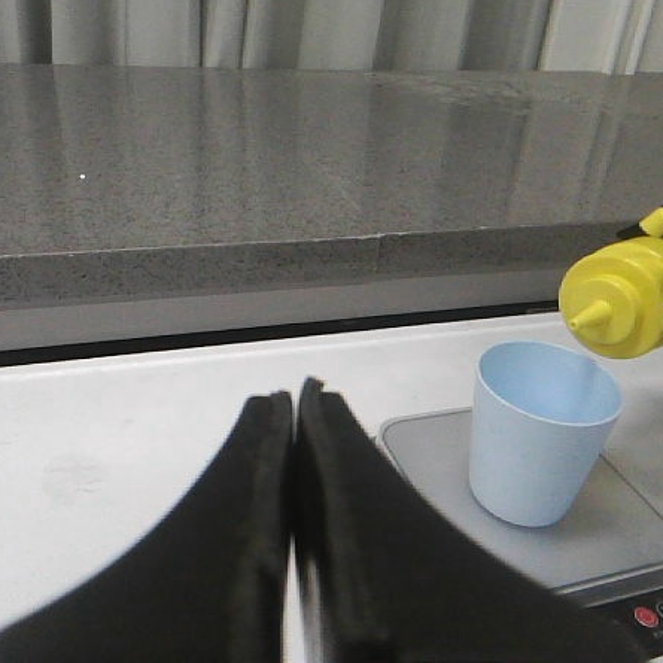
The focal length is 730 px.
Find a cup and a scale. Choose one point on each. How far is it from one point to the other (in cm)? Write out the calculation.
Cup: pixel (549, 405), depth ~ 41.1 cm
Scale: pixel (614, 554), depth ~ 39.2 cm
Difference in the image plane ~ 8.0 cm
Depth difference = 41.1 - 39.2 = 1.9 cm
Total distance = sqrt(difference in the image plane**2 + depth difference**2) = sqrt(8.0**2 + 1.9**2) = 8.2 cm
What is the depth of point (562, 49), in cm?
126.9
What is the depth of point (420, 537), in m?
0.075
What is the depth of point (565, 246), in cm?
65.8
